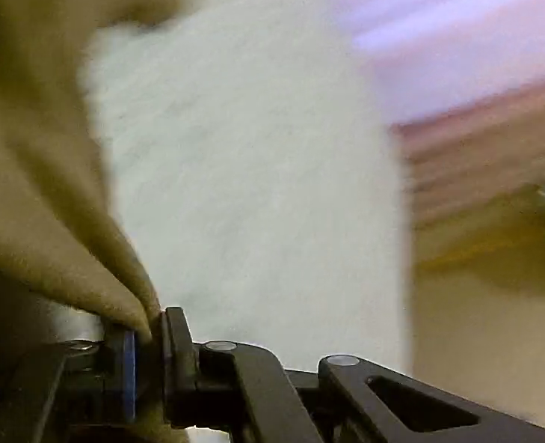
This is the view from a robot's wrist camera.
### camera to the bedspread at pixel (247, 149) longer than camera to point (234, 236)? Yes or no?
yes

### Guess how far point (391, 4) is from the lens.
In camera coordinates, point (391, 4) has a depth of 172.5 cm.

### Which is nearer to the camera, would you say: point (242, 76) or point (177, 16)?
In the comparison between point (242, 76) and point (177, 16), the closer to the camera is point (177, 16).

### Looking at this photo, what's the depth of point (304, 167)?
Relative to the camera, point (304, 167) sits at a depth of 60.2 cm.

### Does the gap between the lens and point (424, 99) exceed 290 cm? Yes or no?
no

